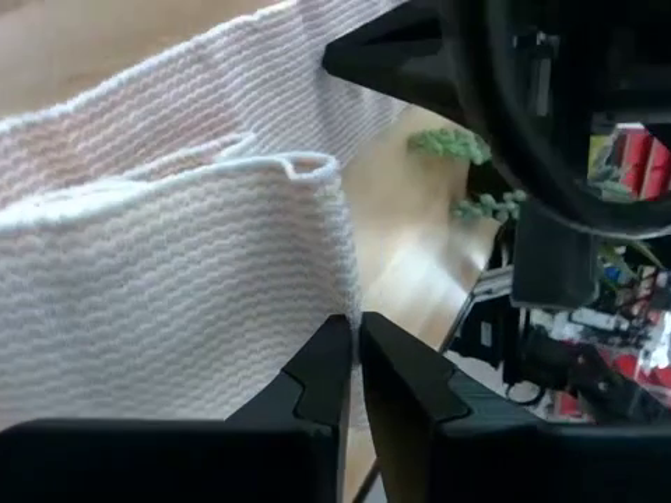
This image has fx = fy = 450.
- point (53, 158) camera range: 11.0 centimeters
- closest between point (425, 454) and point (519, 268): point (425, 454)
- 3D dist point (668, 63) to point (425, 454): 12.4 centimeters
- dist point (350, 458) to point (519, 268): 21.3 centimeters
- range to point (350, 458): 29.0 centimeters
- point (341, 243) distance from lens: 11.5 centimeters
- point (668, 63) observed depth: 12.3 centimeters
